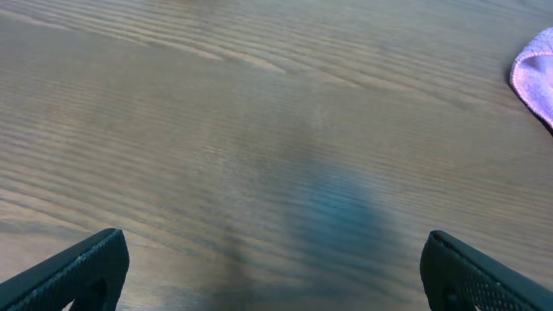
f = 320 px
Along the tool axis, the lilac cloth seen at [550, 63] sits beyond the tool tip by 282 millimetres.
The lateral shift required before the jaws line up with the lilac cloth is 309 millimetres right.
